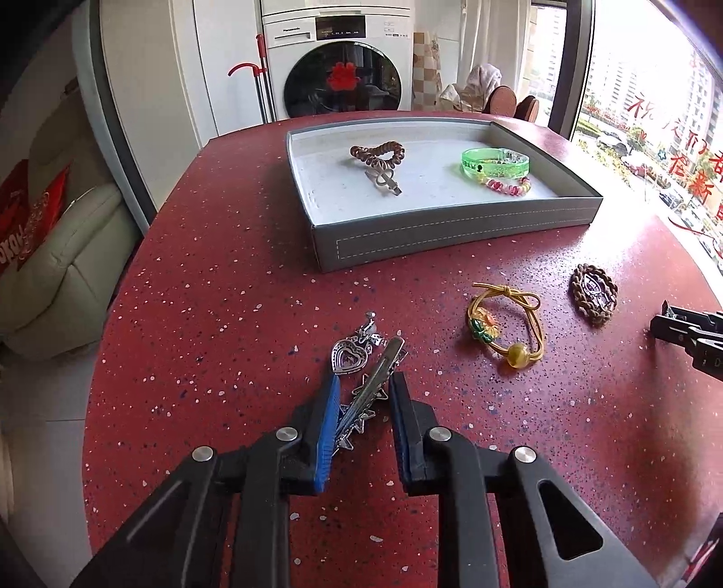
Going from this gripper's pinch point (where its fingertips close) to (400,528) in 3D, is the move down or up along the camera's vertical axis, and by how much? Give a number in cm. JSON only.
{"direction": "down", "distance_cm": 5.9}

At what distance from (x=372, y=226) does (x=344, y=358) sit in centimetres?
7.6

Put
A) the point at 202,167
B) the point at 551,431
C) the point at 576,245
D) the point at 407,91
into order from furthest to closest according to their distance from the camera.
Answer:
the point at 407,91 > the point at 202,167 > the point at 576,245 > the point at 551,431

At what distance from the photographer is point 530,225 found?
0.195 meters

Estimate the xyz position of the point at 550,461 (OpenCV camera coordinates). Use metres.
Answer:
(0.093, 0.076, 0.101)

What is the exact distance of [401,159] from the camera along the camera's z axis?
0.269 m

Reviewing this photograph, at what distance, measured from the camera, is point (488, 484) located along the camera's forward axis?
0.201ft

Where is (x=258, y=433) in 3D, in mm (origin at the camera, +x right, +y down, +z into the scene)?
(-51, 60, 119)

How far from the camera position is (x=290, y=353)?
0.145 m

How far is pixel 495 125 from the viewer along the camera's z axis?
307mm

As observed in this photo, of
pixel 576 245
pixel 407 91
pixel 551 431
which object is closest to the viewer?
pixel 551 431

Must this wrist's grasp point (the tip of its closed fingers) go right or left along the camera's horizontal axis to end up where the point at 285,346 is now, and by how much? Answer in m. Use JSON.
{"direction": "left", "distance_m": 0.043}

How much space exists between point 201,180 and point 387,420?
1.175ft

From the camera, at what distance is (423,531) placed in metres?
0.090

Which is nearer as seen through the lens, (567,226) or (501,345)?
(501,345)

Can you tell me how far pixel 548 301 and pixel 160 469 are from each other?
0.260 m

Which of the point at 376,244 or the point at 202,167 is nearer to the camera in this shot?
the point at 376,244

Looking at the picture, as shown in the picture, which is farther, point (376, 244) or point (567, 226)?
point (567, 226)

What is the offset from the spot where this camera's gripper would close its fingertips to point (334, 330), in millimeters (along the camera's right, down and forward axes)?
(-16, -23, 22)

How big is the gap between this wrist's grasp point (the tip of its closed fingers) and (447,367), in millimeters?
44

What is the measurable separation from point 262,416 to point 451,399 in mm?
93

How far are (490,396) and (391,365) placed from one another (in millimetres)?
54

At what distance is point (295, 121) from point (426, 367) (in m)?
0.476

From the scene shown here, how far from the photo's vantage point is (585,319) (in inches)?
5.92

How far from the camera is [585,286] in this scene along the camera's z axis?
158 mm

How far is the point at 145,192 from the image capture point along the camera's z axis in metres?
0.730

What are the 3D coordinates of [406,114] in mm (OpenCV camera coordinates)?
(77, -359, 419)
